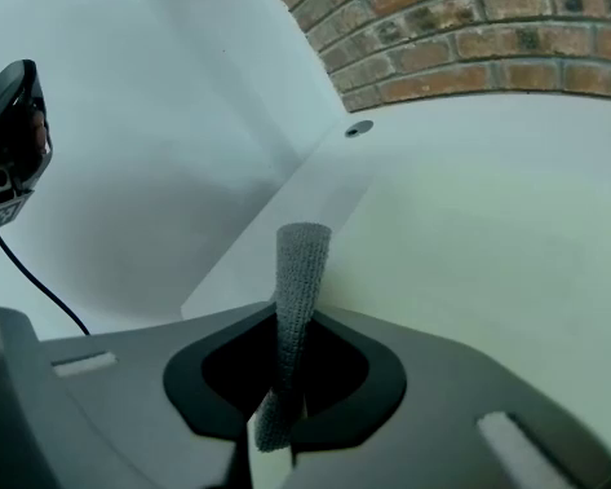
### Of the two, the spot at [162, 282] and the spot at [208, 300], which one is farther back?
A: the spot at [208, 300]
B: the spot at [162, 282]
B: the spot at [162, 282]

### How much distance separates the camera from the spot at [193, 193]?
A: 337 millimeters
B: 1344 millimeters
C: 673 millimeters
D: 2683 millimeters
A: 337 millimeters

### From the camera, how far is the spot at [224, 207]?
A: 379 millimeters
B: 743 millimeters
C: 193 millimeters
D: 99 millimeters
A: 379 millimeters

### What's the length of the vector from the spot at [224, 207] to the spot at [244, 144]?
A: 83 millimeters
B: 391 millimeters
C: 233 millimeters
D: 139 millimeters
D: 139 millimeters

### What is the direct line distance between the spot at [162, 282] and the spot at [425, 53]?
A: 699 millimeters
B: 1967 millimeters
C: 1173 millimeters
A: 699 millimeters

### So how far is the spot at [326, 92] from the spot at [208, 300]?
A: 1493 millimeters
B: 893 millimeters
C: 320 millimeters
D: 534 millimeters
D: 534 millimeters

